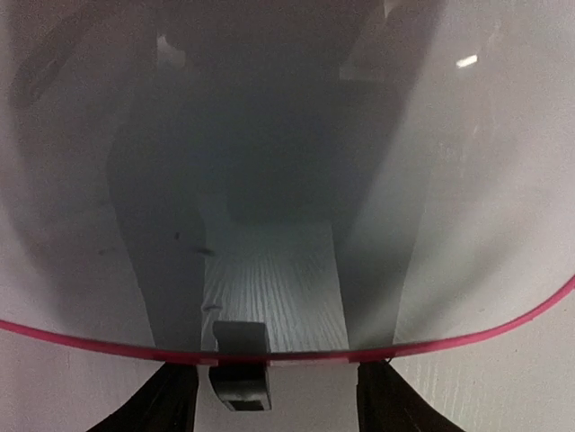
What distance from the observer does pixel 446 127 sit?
0.394 ft

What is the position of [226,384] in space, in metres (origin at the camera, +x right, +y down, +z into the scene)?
(-0.017, 0.056, 0.086)

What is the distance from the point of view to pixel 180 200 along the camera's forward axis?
0.119 meters

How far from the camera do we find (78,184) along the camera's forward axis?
4.44 inches

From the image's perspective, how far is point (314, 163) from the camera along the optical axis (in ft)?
0.399

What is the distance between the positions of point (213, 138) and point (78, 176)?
6.3 centimetres

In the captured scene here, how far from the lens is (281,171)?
0.121m

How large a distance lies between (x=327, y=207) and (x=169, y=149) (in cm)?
6.9

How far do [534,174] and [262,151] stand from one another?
13.5cm

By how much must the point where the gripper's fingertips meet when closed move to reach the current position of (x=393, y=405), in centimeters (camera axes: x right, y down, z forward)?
(2.7, -0.5, -3.4)

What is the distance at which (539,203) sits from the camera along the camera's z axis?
0.117m

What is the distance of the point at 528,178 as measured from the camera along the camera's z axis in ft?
0.383

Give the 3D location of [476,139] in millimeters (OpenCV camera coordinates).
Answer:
(91, -33, 119)

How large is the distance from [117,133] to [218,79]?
0.049m

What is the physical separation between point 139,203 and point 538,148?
0.193m

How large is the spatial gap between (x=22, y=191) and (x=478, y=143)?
21.2 centimetres

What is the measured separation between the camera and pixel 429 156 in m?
0.121

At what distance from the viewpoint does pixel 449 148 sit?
0.395 ft

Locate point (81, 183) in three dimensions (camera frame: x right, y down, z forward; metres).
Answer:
(-0.086, -0.012, 0.113)
